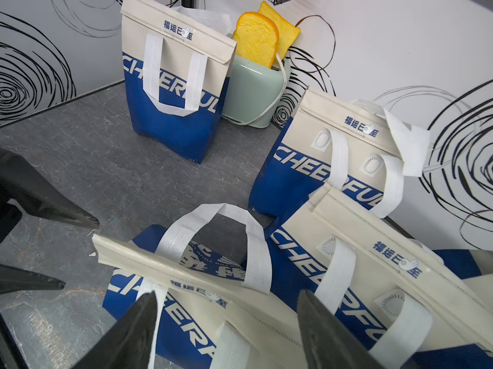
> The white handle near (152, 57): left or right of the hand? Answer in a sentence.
To line up with the white handle near (152, 57), the gripper must shift left.
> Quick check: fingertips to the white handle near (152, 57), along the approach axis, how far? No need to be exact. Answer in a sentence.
The approach-axis offset between the TCP and the white handle near (152, 57) is 32 cm.
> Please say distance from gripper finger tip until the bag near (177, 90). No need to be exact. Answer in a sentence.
The separation between the fingertips and the bag near (177, 90) measures 38 cm.
